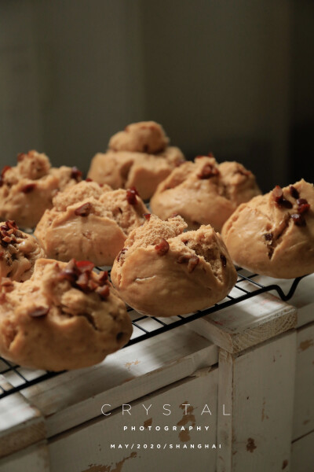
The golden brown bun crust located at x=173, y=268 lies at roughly 569 millimetres from the camera.
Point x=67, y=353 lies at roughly 519 millimetres from the camera.
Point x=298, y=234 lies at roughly 616 millimetres from the camera.
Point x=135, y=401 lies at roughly 558 millimetres from the camera.
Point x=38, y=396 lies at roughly 536 millimetres from the camera.
